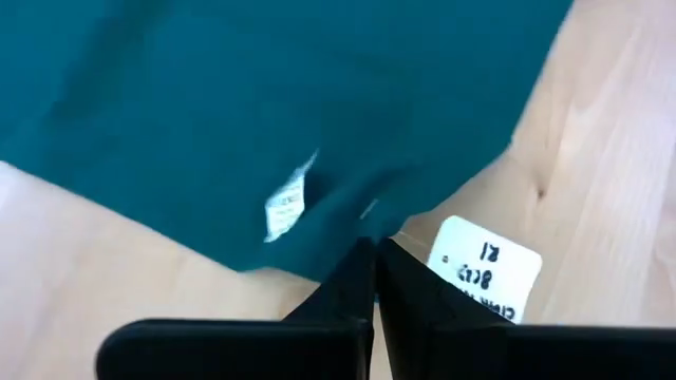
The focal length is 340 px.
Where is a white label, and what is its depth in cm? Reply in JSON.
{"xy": [477, 260], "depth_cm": 14.7}
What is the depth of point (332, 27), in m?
0.165
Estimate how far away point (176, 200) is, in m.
0.153
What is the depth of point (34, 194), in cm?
16.2
